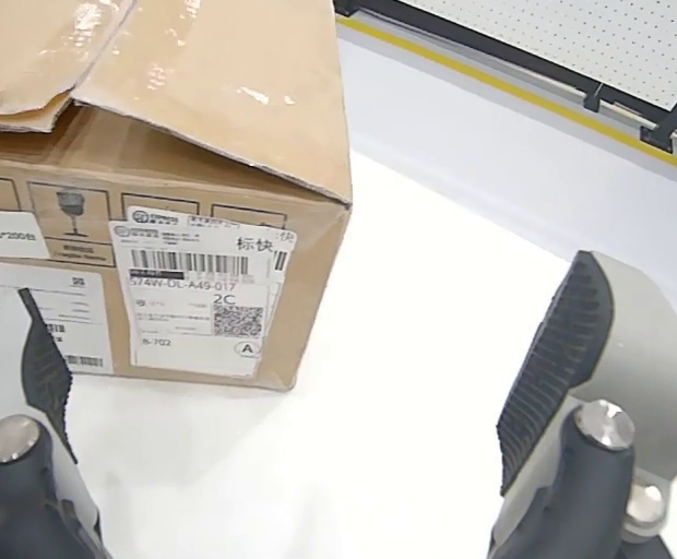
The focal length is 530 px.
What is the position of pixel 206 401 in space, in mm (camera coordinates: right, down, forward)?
(-85, 79, 342)

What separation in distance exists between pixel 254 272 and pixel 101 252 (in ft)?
0.24

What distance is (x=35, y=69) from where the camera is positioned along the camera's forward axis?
22.3cm

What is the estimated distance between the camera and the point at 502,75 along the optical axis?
86.17 inches

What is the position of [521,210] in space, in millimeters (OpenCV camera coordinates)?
(541, -196, 1597)

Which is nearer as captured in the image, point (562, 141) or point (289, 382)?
point (289, 382)

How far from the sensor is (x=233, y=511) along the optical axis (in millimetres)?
306

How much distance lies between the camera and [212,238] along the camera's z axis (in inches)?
9.72

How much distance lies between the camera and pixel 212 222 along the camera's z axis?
0.785ft

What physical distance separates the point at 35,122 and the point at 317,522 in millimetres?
253

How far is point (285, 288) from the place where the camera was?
0.918 feet

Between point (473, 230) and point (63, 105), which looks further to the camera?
point (473, 230)

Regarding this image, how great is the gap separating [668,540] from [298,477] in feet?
0.79

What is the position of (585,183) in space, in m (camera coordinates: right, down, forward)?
(0.828, -0.309, 1.786)

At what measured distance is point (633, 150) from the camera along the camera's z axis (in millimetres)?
2034

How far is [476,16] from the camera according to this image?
219.4cm

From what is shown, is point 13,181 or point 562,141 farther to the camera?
point 562,141

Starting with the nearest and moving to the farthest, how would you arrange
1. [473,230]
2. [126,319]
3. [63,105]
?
1. [63,105]
2. [126,319]
3. [473,230]

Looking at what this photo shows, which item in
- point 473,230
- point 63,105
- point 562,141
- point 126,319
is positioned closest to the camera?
point 63,105

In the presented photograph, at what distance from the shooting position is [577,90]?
223.9 cm

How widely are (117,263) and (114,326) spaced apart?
0.179 feet

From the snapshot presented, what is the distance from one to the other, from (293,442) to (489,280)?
225 mm

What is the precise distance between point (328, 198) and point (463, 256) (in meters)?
0.27
